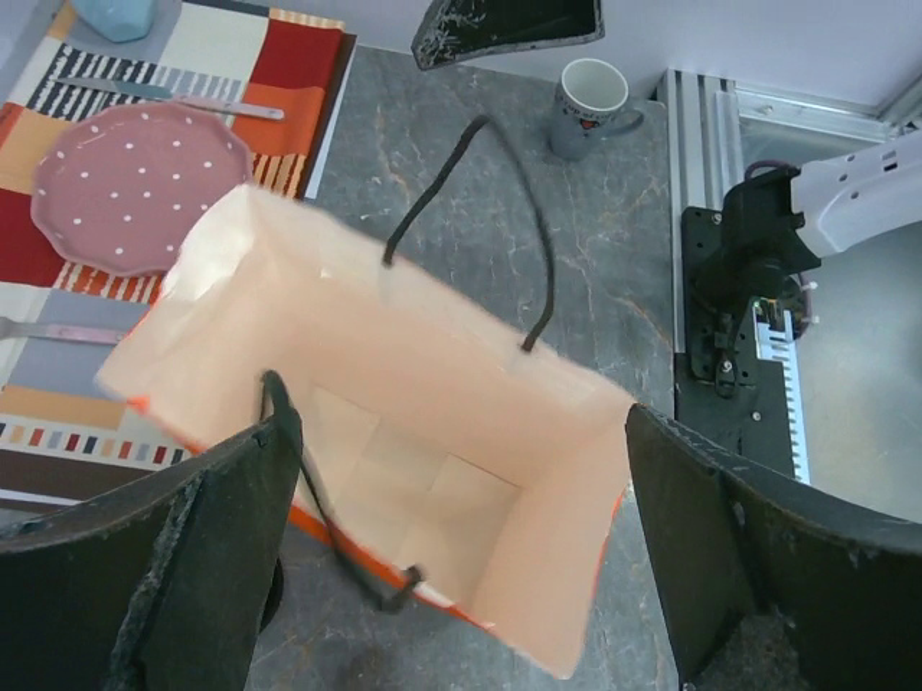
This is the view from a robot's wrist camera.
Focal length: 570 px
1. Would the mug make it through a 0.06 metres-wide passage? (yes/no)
No.
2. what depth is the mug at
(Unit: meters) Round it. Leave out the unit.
0.58
